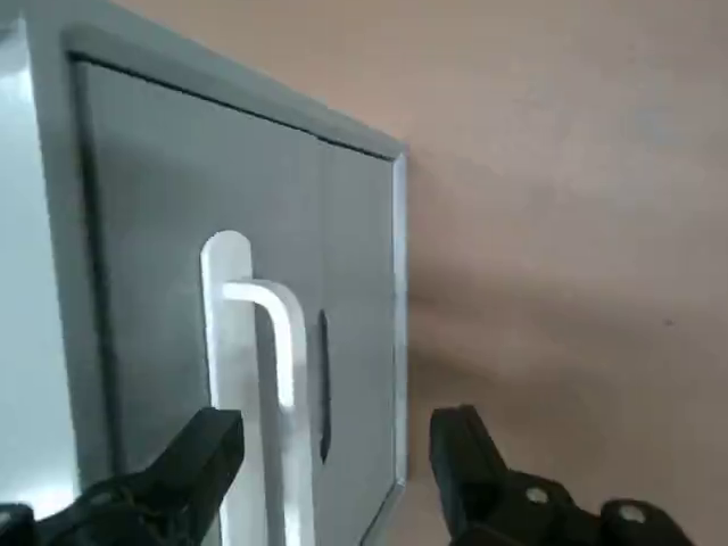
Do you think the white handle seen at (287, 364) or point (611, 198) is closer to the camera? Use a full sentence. Between the white handle seen at (287, 364) and point (611, 198), the one that comes first in depth is the white handle seen at (287, 364).
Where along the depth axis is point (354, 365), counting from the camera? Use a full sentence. Along the camera's viewing axis, point (354, 365) is 12.9 in out.
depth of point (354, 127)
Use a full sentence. The camera depth at point (354, 127) is 11.7 in.
